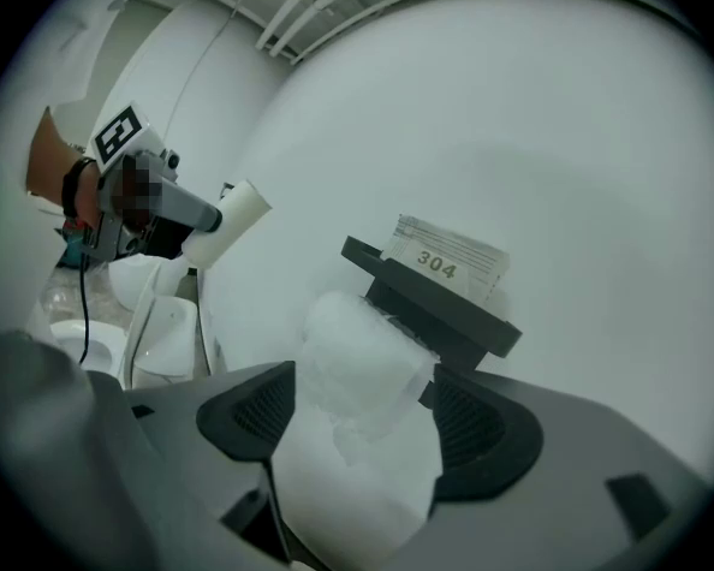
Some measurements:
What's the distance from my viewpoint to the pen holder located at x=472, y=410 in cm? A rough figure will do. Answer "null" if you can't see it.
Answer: null
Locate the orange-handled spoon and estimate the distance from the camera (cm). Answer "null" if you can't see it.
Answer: null
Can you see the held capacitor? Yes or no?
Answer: no
Can you see the holder? Yes or no?
Answer: yes
